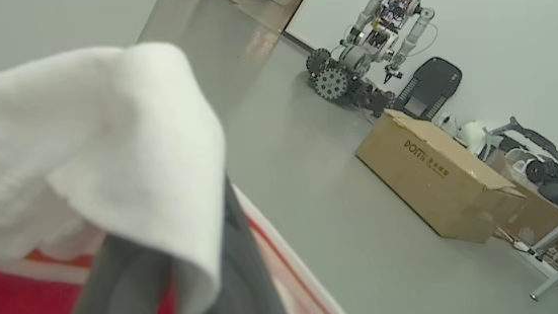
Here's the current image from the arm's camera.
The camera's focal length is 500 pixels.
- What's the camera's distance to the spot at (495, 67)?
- about 4.09 m
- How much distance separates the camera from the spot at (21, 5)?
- about 0.75 m
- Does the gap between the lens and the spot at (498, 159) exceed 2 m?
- yep
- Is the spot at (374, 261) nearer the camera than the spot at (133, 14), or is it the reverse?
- the spot at (133, 14)
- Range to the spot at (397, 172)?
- about 2.45 m
